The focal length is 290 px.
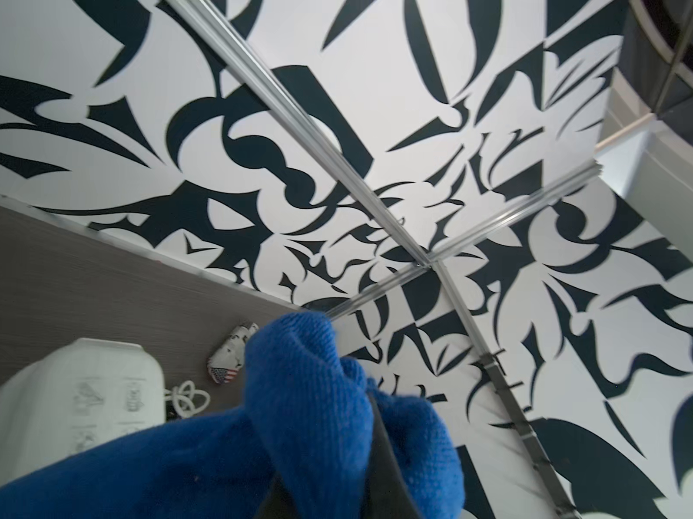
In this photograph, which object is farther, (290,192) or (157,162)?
(290,192)

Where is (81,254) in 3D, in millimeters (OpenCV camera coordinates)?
(-447, -7, 463)

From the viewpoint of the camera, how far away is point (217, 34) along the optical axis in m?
0.341

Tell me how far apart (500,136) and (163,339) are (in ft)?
2.638

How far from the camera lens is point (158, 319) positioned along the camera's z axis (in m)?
0.531

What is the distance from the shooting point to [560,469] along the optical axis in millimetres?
703

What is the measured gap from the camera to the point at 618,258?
78.3 cm

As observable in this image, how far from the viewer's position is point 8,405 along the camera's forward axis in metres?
0.189

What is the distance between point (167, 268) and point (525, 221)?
3.215 feet

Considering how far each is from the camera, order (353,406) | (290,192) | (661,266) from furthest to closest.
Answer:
1. (661,266)
2. (290,192)
3. (353,406)

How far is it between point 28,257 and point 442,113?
72.6cm

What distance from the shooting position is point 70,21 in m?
0.299

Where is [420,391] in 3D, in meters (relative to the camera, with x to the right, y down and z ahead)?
(0.220, 0.369, 0.901)

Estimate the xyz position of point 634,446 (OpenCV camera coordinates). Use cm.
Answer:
(60.5, 37.1, 66.5)

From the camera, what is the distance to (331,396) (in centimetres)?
6.9

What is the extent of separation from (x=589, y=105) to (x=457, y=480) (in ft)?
2.878

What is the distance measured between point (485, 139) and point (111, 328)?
0.807m

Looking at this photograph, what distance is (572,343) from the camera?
2.525 ft

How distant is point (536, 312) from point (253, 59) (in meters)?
0.869

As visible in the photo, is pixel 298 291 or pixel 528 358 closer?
pixel 528 358

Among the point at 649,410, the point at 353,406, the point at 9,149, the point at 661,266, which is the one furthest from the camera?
the point at 661,266

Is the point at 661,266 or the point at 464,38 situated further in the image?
the point at 661,266

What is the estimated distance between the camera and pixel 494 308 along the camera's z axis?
87.5cm
